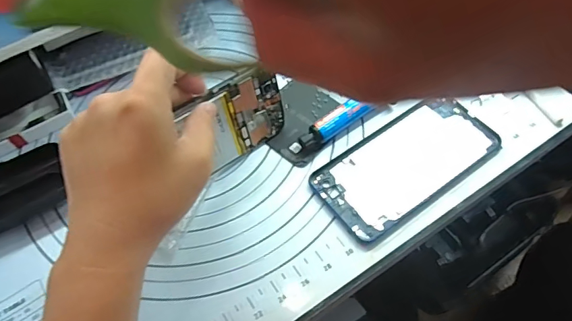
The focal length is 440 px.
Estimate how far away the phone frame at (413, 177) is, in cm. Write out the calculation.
Opposite edges: (337, 218), (477, 118)
True span: about 14.1 cm
Apparent span = sqrt((477 - 337)^2 + (218 - 118)^2) = 172 px
Depth = focal length * true span / apparent span = 440 * 14.1 / 172 = 36.1 cm
